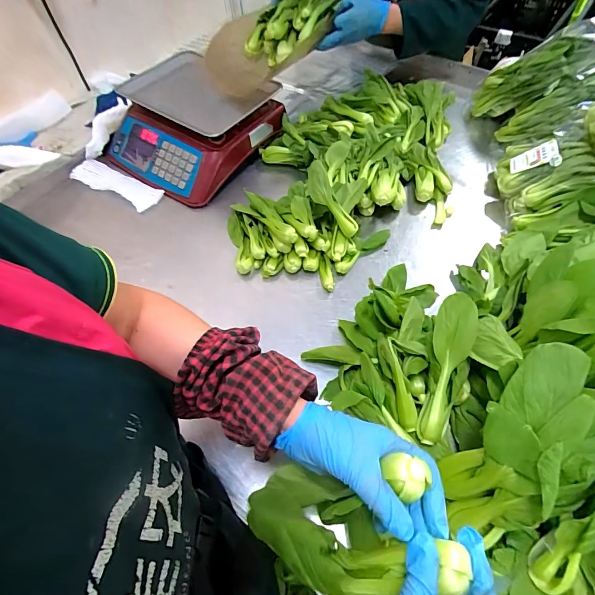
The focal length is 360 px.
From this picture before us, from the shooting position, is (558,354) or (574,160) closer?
(558,354)

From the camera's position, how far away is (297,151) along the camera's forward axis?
0.819m

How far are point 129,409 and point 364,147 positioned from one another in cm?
72.3

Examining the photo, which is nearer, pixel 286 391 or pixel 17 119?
pixel 286 391

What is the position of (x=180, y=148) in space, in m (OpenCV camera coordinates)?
(-0.256, -0.328, 0.801)

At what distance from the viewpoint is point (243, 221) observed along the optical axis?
2.420ft

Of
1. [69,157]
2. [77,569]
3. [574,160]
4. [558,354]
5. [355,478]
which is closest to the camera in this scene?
[77,569]

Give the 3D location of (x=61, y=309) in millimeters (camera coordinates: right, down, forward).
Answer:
(-150, 8, 232)

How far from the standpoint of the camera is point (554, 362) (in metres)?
0.386

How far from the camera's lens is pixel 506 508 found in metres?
0.377

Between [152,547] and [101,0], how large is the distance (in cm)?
130.3

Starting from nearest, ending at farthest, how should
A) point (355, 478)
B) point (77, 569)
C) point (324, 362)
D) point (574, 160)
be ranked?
point (77, 569)
point (355, 478)
point (324, 362)
point (574, 160)

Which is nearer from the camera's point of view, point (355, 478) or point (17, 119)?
point (355, 478)

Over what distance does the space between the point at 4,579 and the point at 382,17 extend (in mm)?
1028

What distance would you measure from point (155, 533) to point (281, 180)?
760 millimetres

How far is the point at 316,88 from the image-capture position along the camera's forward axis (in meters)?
1.015

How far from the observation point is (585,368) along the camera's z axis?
37.3 cm

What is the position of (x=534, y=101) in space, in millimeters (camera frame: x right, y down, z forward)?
(506, -417, 776)

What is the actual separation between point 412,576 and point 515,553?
212 millimetres

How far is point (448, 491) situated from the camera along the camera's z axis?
1.390 ft

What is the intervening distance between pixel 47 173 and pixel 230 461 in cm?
78.4

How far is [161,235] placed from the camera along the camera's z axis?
0.770 metres

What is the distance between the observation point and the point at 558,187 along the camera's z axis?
661mm
